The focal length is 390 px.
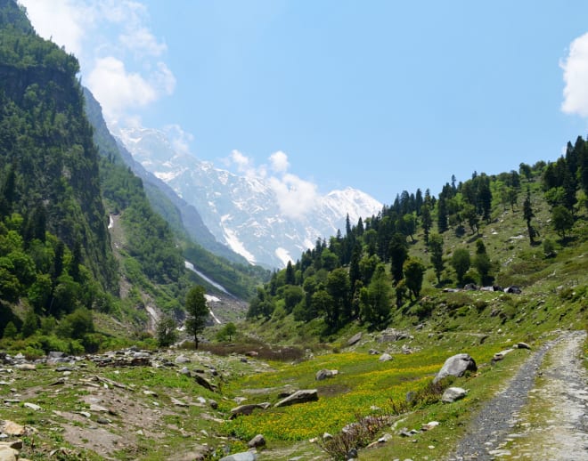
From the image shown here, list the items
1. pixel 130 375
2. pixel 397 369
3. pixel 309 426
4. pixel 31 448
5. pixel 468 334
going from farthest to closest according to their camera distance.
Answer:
pixel 468 334 → pixel 397 369 → pixel 130 375 → pixel 309 426 → pixel 31 448

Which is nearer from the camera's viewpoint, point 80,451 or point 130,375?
point 80,451

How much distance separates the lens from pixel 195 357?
212ft

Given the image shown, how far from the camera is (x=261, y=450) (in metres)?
20.1

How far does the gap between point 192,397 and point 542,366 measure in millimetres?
26102

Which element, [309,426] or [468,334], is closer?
[309,426]

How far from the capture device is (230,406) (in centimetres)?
3253

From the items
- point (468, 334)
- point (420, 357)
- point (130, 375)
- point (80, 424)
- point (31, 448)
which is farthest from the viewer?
point (468, 334)

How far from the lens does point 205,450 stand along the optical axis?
66.1 ft

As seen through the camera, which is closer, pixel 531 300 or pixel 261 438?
pixel 261 438

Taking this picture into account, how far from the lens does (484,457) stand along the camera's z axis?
11664mm

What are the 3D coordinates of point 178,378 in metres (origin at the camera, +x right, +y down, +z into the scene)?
(-10.67, 13.72, 35.78)

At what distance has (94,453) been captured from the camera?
1627cm

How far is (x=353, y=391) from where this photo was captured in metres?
34.1

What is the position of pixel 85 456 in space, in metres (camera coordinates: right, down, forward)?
(-8.45, 9.14, 15.65)

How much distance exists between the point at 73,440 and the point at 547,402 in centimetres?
2081

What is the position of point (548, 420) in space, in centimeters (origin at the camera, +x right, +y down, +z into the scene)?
(957, 716, 1455)

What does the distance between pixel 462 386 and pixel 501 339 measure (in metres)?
33.0

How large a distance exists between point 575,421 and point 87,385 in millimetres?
26330

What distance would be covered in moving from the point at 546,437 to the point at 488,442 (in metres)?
1.79

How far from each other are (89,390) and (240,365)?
40559 mm

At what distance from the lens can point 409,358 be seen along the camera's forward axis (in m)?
52.8

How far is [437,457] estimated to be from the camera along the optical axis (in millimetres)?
12266
